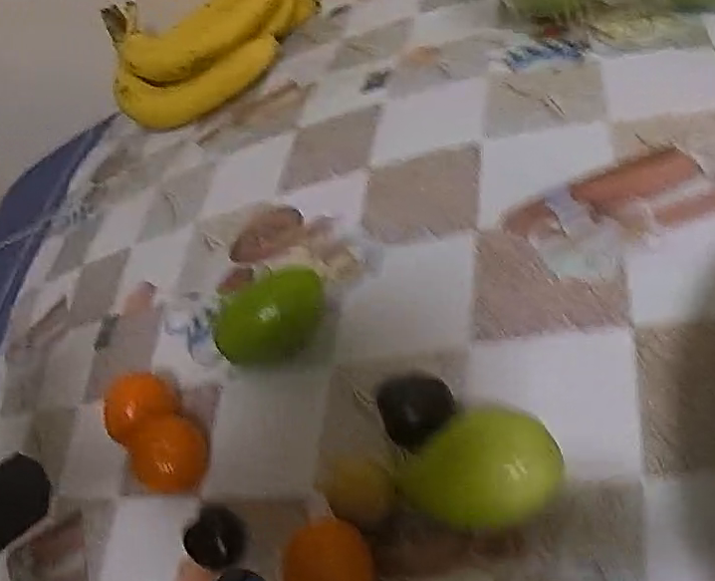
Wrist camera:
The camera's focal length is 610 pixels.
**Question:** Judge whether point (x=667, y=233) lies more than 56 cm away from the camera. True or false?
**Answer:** false

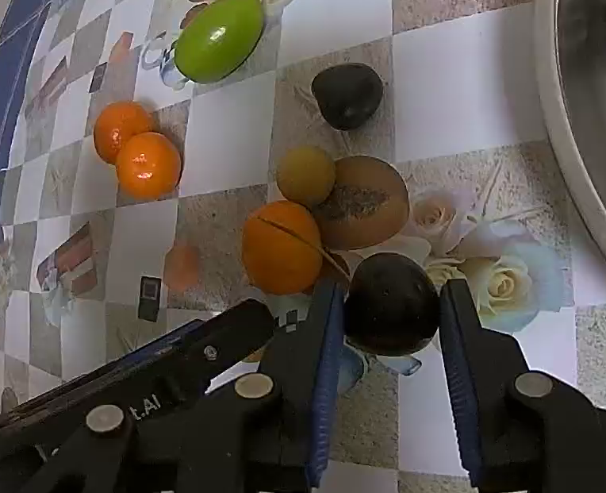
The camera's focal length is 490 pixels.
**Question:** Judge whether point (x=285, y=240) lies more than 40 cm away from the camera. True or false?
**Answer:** false

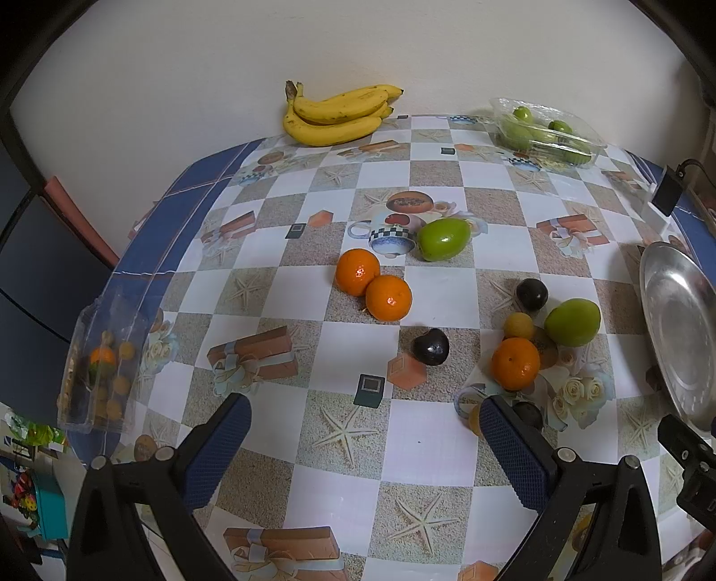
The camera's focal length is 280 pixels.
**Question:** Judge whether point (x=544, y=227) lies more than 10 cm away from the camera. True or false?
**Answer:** true

